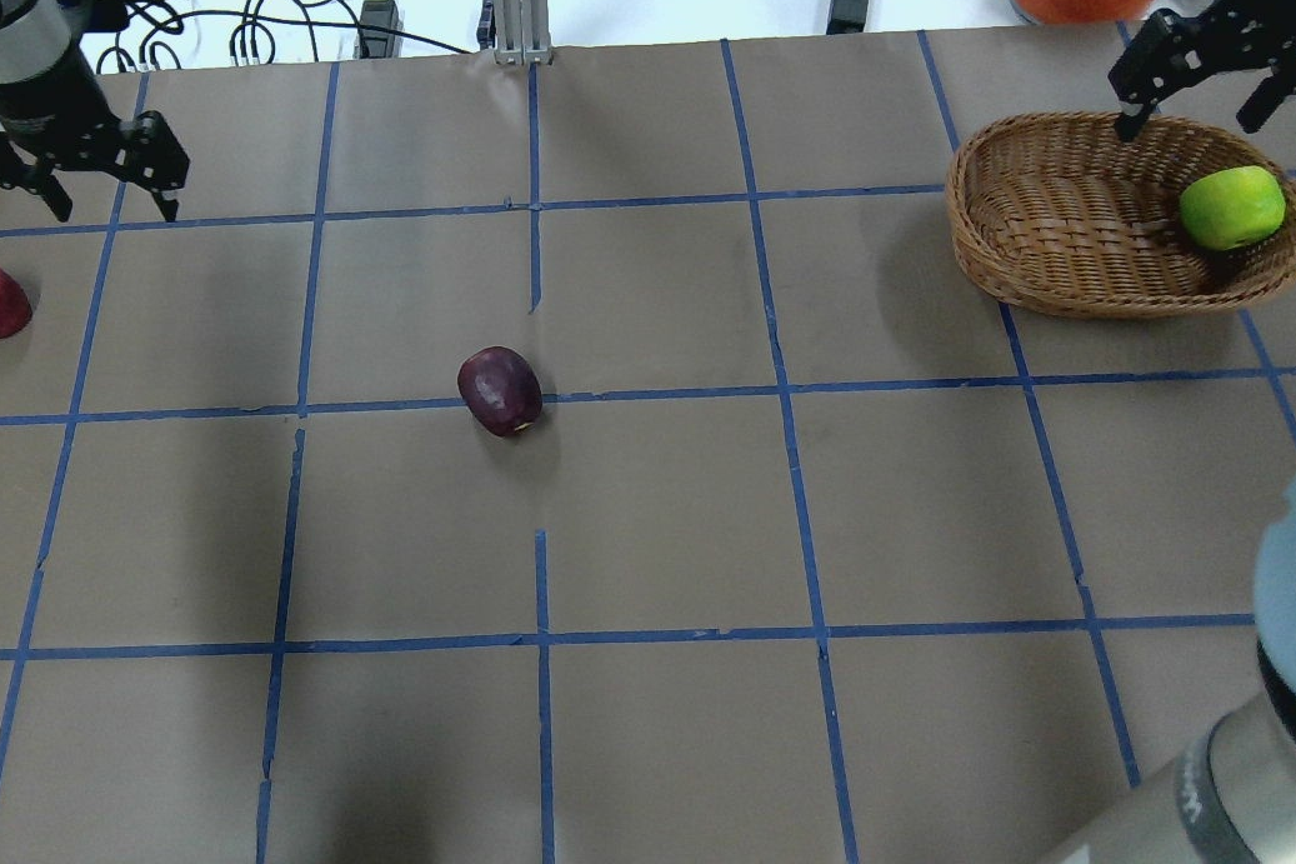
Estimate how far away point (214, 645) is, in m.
0.799
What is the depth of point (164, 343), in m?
0.939
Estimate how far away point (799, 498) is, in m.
0.829
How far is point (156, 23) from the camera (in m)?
1.221
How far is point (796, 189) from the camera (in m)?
0.972
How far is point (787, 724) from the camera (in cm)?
74.3
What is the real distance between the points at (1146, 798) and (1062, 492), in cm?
54.7
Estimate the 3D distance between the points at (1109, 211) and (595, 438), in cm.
59.3
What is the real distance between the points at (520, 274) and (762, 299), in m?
0.258
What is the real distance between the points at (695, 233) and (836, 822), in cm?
58.7
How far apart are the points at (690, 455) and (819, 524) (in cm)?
13.4
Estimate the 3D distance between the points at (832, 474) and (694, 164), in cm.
38.9
